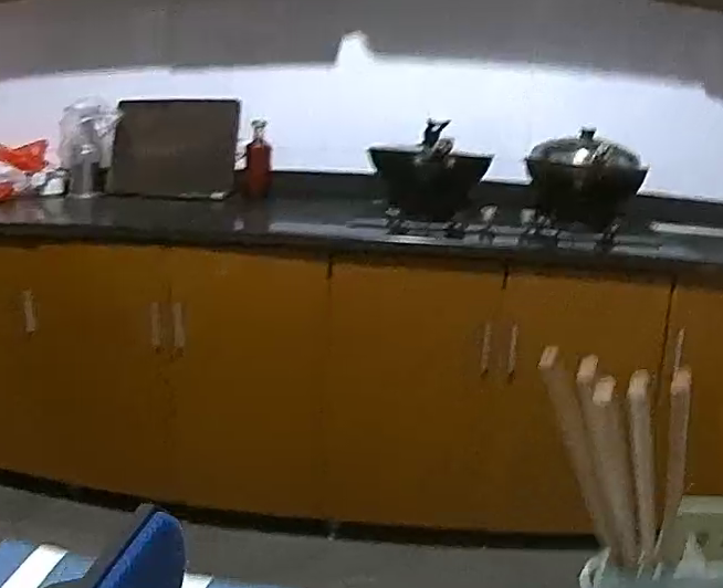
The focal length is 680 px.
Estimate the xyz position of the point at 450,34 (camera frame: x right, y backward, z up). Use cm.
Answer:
(24.3, -188.7, 76.1)

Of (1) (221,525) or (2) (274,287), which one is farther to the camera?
(1) (221,525)

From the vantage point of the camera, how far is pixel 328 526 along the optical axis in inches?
65.62

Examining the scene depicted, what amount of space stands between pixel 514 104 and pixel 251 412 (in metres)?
1.132

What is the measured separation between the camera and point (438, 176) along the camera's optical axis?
1.583 m

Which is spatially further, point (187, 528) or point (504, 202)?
point (504, 202)

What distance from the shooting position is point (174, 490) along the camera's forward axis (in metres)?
1.654

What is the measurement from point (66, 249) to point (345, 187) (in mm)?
830

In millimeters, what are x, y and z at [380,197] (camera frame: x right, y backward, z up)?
(54, -1984, 282)

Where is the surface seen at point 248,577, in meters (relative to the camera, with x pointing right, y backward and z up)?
(-0.277, -1.464, -0.645)

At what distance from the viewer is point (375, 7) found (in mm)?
1902

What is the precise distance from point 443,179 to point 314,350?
500 millimetres

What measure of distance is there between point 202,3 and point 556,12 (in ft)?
3.549

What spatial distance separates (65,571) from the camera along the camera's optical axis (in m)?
0.480

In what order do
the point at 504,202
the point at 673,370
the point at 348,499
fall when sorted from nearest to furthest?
1. the point at 673,370
2. the point at 348,499
3. the point at 504,202

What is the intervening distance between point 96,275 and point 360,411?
708 millimetres

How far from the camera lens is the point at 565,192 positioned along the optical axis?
63.15 inches

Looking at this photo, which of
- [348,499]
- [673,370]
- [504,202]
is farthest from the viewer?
[504,202]

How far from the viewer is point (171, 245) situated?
1514mm

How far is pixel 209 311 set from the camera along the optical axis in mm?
1532

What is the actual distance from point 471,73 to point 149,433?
4.350 ft

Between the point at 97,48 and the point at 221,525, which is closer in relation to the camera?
the point at 221,525

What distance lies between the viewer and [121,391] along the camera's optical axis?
63.37 inches
